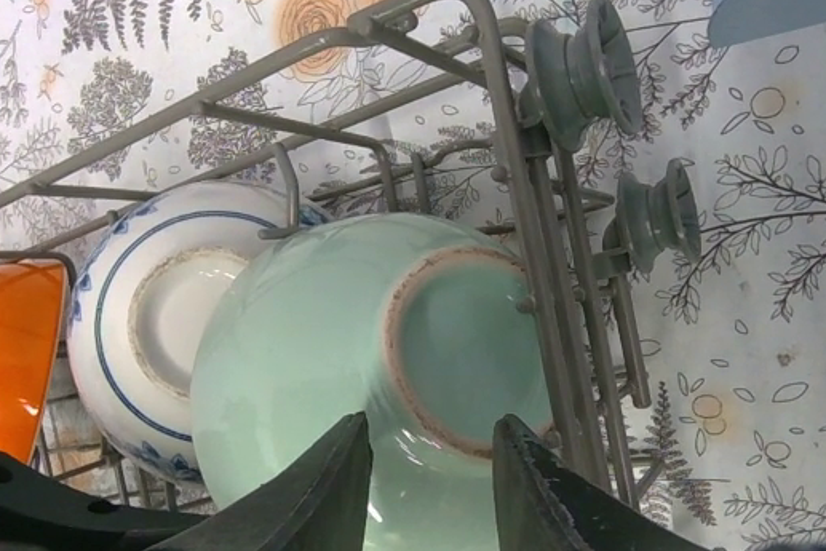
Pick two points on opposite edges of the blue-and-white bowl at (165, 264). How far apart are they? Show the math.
True size ≈ 9.3 cm
Edges: (117, 446), (203, 182)
Apparent size = √((203 - 117)² + (446 - 182)²) = 278 px
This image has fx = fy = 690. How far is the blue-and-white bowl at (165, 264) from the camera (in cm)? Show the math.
Depth = focal length · true size / apparent size = 690 · 9.3 / 278 = 23.1 cm
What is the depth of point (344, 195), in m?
0.282
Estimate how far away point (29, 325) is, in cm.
30.5
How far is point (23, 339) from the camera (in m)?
0.303
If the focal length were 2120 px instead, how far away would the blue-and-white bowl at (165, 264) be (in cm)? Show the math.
Depth = focal length · true size / apparent size = 2120 · 9.3 / 278 = 70.9 cm
